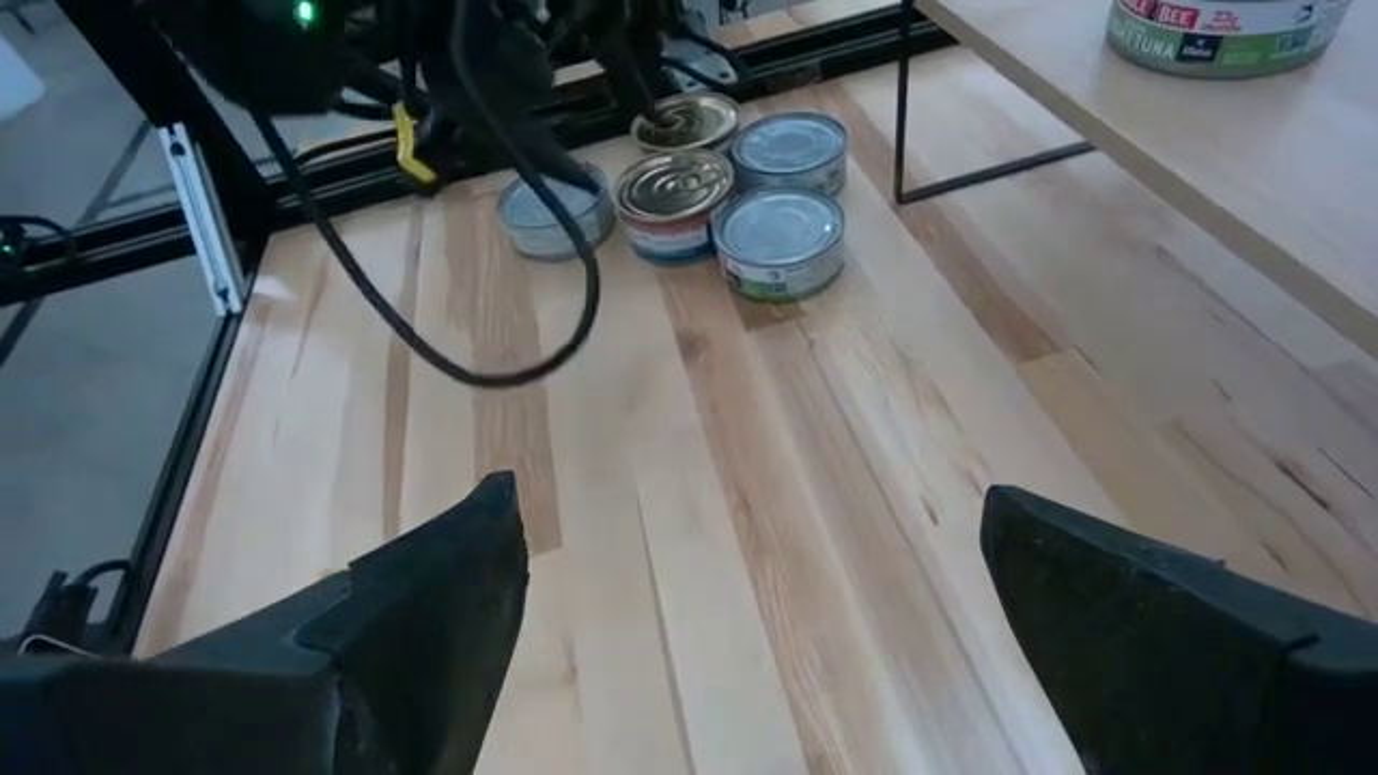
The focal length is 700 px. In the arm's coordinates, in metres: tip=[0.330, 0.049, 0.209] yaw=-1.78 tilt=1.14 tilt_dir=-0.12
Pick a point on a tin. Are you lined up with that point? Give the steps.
Tin: pixel (778, 229)
Spot straight below the gripper: below the picture
Gap right in the picture ≈ 0.008 m
Gap up in the picture ≈ 0.335 m
Picture right, in the arm's axes = (cos(yaw), sin(yaw)) = (cos(-1.78), sin(-1.78)) = (-0.208, -0.978)
Picture up, in the arm's axes = (-sin(yaw), cos(yaw)) = (0.978, -0.208)
Move = gap right × picture right + gap up × picture up = 0.008 × (-0.208, -0.978) + 0.335 × (0.978, -0.208) = (0.326, -0.078) m
Target = tip + move = (0.330, 0.049) + (0.326, -0.078) = (0.656, -0.029) m
Length of the move = √(0.326² + (-0.078)²) = 0.335 m
Lined up (within 0.02 m)? 0.335 ≥ 0.02, so no
